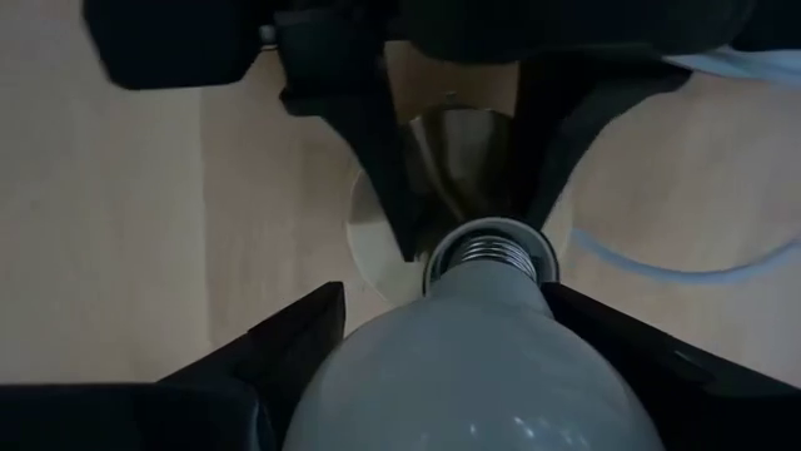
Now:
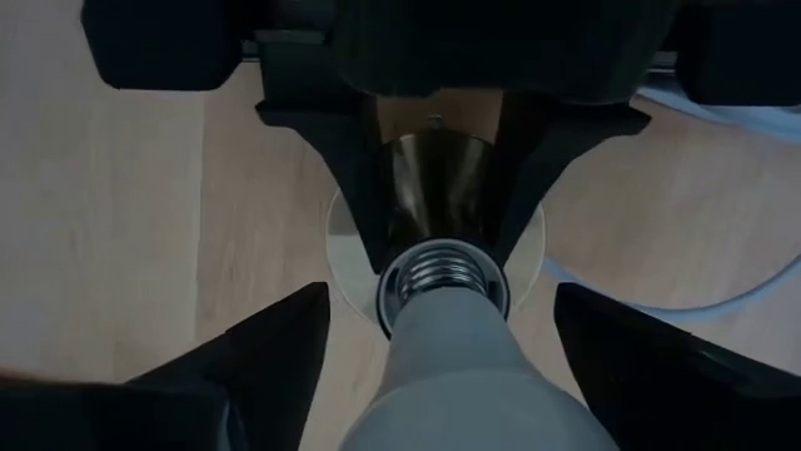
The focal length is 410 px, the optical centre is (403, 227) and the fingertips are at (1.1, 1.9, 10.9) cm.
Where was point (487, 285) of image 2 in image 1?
[533, 262]
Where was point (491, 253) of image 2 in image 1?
[534, 227]
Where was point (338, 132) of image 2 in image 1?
[367, 114]
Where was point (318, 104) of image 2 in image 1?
[341, 88]
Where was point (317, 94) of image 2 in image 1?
[339, 77]
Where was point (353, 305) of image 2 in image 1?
[382, 295]
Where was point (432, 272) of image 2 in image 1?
[478, 254]
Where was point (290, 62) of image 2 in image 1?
[311, 45]
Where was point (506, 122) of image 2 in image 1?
[527, 91]
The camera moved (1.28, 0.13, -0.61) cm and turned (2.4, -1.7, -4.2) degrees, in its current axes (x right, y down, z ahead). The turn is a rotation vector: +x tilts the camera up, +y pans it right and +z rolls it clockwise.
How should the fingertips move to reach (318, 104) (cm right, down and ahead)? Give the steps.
In image 1: (341, 88)
Lens distortion: small
Without the rotation = (341, 88) rotated by (-2.4, 1.7, 4.2) degrees = (364, 104)
Disparity in x = 364 - 318 = 46 px
Pixels from centre = 364 - 403 = -39 px
Depth = (focal length × move right - pixels from centre × move ahead) / disparity = (410 × 1.28 - (-39) × (-0.61)) / 46 = (524.8 - 23.79) / 46 = 501.01 / 46 = 10.9 cm
Right of the camera = (x - centre x) × depth / focal length = (318 - 403) × 10.9 / 410 = -2.3 cm
Down from the camera = (y - centre y) × depth / focal length = (104 - 227) × 10.9 / 410 = -3.3 cm
Offset = (right, down, depth) - fingertips = (-2.3, -3.3, 10.9) - (1.1, 1.9, 10.9) = (-3.4, -5.2, 0.0) cm
Between the fingers? no
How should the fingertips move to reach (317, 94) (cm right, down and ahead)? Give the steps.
In image 1: (339, 77)
Lens distortion: small
Without the rotation = (339, 77) rotated by (-2.4, 1.7, 4.2) degrees = (363, 93)
Disparity in x = 363 - 317 = 46 px
Pixels from centre = 363 - 403 = -40 px
Depth = (focal length × move right - pixels from centre × move ahead) / disparity = (410 × 1.28 - (-40) × (-0.61)) / 46 = (524.8 - 24.4) / 46 = 500.4 / 46 = 10.9 cm
Right of the camera = (x - centre x) × depth / focal length = (317 - 403) × 10.9 / 410 = -2.3 cm
Down from the camera = (y - centre y) × depth / focal length = (94 - 227) × 10.9 / 410 = -3.5 cm
Offset = (right, down, depth) - fingertips = (-2.3, -3.5, 10.9) - (1.1, 1.9, 10.9) = (-3.4, -5.4, 0.0) cm
Between the fingers? no
